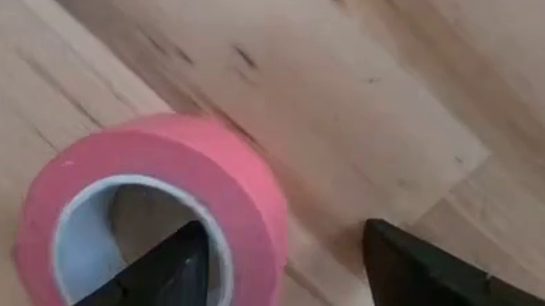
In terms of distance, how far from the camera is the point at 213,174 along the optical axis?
8.9cm

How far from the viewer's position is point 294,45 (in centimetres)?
10.5

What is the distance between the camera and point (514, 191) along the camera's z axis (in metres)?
0.106

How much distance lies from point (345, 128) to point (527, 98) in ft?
0.132

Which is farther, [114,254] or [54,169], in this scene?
[114,254]

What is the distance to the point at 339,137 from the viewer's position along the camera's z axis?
109mm

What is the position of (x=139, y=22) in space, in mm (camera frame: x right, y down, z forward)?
(-33, -32, 109)

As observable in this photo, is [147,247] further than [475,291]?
Yes

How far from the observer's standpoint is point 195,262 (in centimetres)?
8.5

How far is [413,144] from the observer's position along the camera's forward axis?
4.21 inches

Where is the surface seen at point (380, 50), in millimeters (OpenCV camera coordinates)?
(25, -24, 103)

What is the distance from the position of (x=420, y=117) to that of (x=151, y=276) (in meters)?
0.070

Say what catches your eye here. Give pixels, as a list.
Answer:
- pink tape roll (153, 232)

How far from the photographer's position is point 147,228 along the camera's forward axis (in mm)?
117

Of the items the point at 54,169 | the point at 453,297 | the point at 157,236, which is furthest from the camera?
the point at 157,236

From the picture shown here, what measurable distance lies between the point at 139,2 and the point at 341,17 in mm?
49

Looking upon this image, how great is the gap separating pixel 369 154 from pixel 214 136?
0.124ft

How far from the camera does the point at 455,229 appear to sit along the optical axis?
110 mm
